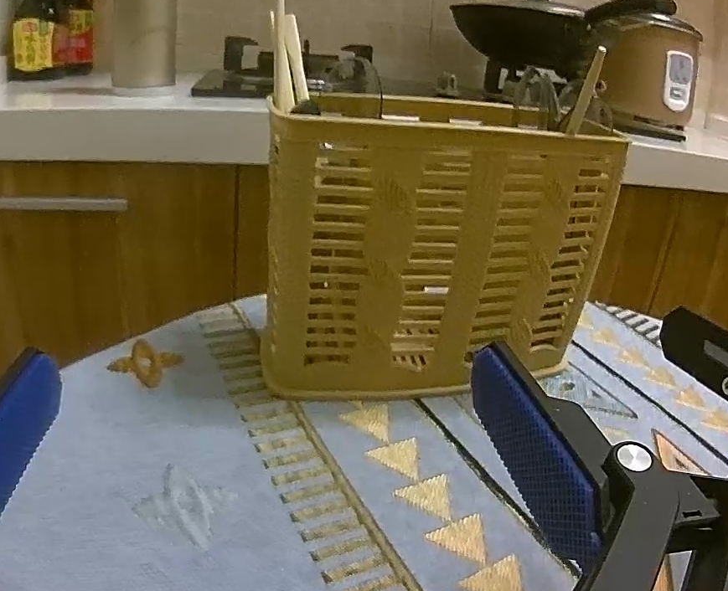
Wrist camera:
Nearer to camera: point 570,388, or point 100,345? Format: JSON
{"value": "point 570,388"}

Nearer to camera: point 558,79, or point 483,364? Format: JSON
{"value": "point 483,364"}

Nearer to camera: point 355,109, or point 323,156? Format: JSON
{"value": "point 323,156"}

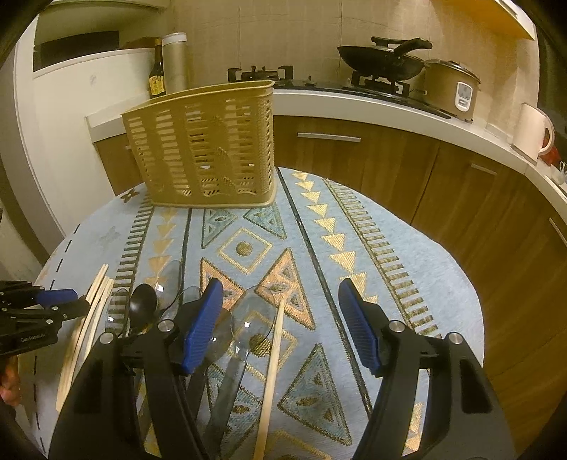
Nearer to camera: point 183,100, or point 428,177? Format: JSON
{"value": "point 183,100"}

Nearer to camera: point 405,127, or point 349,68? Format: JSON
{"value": "point 405,127"}

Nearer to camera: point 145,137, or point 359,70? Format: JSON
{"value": "point 145,137"}

